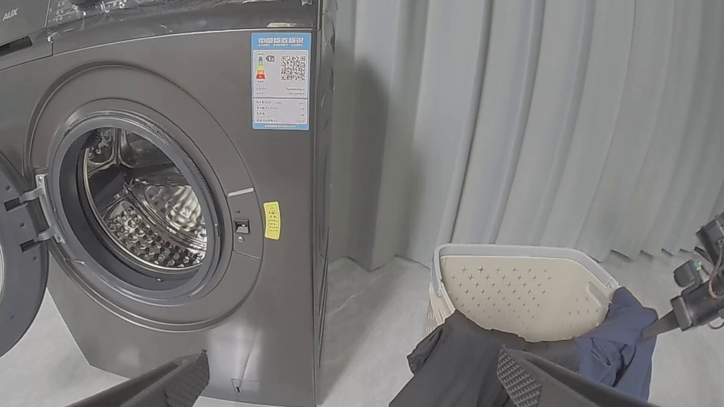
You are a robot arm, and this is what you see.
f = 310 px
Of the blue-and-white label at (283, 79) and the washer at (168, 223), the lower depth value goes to the blue-and-white label.
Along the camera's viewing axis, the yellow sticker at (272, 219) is 406 mm out.
